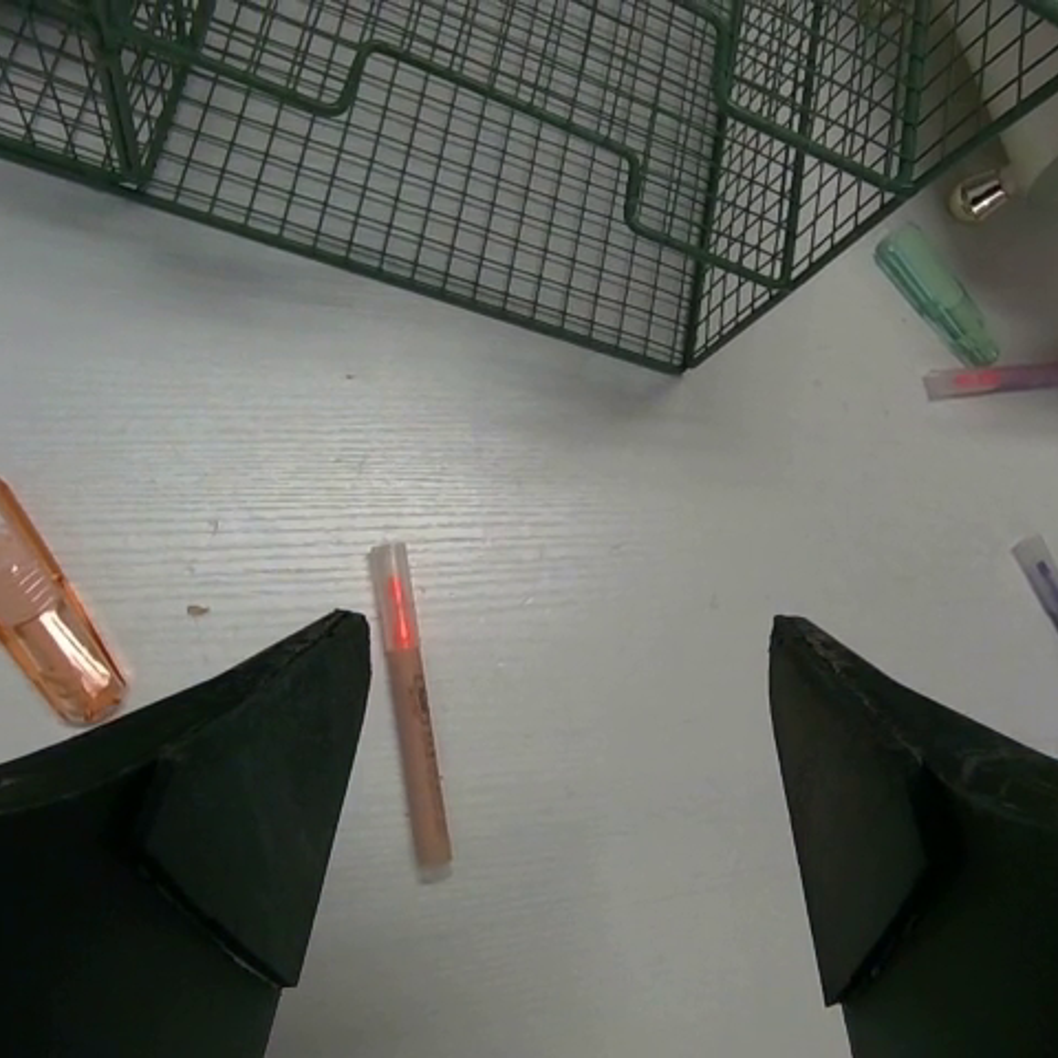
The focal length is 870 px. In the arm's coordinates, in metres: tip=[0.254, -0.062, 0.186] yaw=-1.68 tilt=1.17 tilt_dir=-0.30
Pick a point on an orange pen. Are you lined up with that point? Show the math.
Orange pen: at (411, 706)
Where the gripper would land if lowered straight down: (388, 693)
Offset right in the picture ≈ 0.008 m
Offset up in the picture ≈ -0.004 m
Picture right, in the arm's axes = (cos(yaw), sin(yaw)) = (cos(-1.68), sin(-1.68)) = (-0.109, -0.994)
Picture up, in the arm's axes = (-sin(yaw), cos(yaw)) = (0.994, -0.109)
Move = offset right · picture right + offset up · picture up = 0.008 · (-0.109, -0.994) + (-0.004) · (0.994, -0.109) = (-0.005, -0.008) m
New position = tip + move = (0.254, -0.062) + (-0.005, -0.008) = (0.249, -0.070) m
Length of the move = √((-0.005)² + (-0.008)²) = 0.009 m
Lined up (within 0.02 m)? 0.009 < 0.02, so yes
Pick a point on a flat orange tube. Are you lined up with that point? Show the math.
Flat orange tube: at (20, 596)
Where the gripper would land if lowered straight down: (388, 693)
Offset right in the picture ≈ -0.116 m
Offset up in the picture ≈ 0.027 m
Picture right, in the arm's axes = (cos(yaw), sin(yaw)) = (cos(-1.68), sin(-1.68)) = (-0.109, -0.994)
Picture up, in the arm's axes = (-sin(yaw), cos(yaw)) = (0.994, -0.109)
Move = offset right · picture right + offset up · picture up = -0.116 · (-0.109, -0.994) + 0.027 · (0.994, -0.109) = (0.039, 0.112) m
New position = tip + move = (0.254, -0.062) + (0.039, 0.112) = (0.293, 0.050) m
Length of the move = √(0.039² + 0.112²) = 0.119 m
Lined up (within 0.02 m)? 0.119 ≥ 0.02, so no
